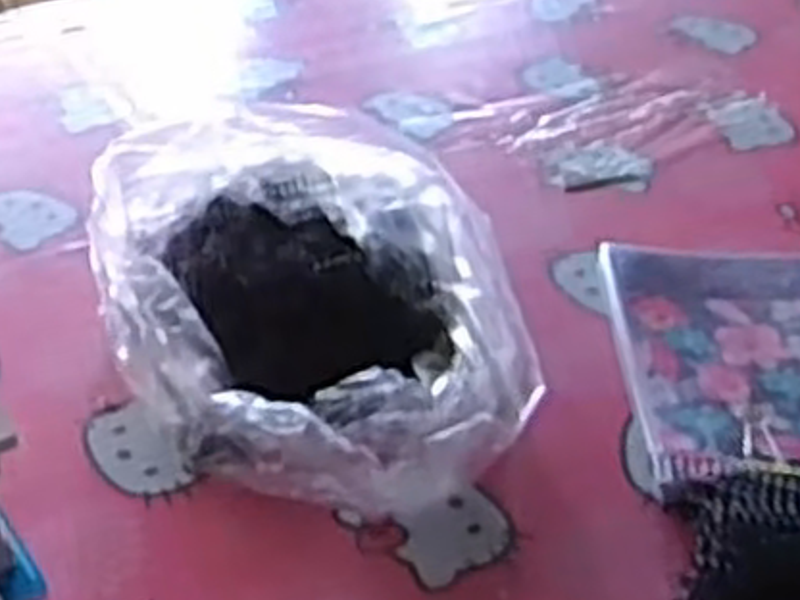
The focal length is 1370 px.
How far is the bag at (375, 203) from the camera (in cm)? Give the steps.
Opposite edges: (99, 311), (521, 311)
True span ~ 25.0 cm
Span in pixels = 521 - 99 = 422 px
Depth = focal length * true span / span in pixels = 1370 * 25.0 / 422 = 81.2 cm
